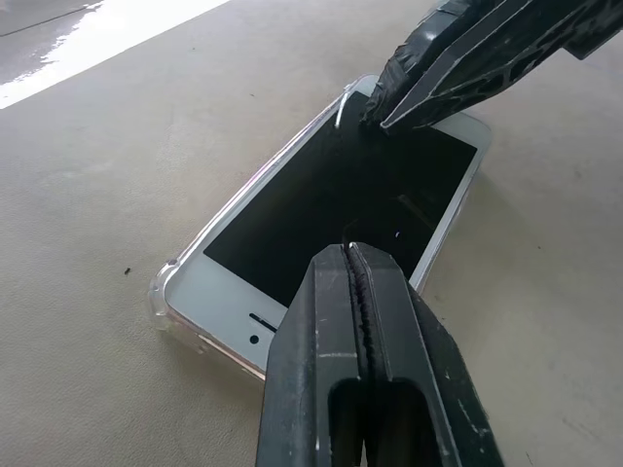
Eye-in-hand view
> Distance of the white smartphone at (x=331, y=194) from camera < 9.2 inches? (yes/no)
yes
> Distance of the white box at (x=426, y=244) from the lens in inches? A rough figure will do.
I don't see the white box anywhere in the frame.
